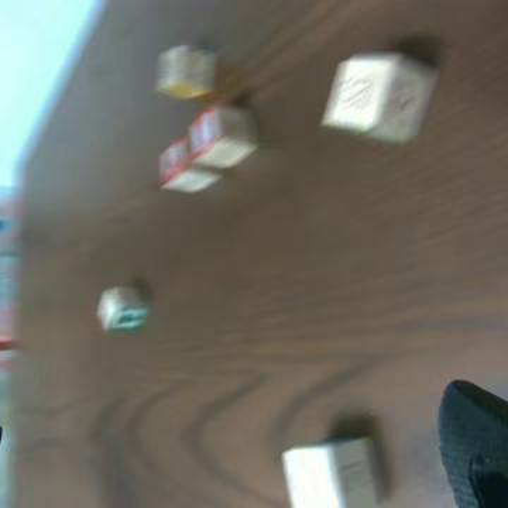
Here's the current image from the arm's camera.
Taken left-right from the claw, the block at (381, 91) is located 2.8 inches right.
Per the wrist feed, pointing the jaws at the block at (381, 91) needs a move up.
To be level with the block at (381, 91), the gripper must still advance 5.2 inches.
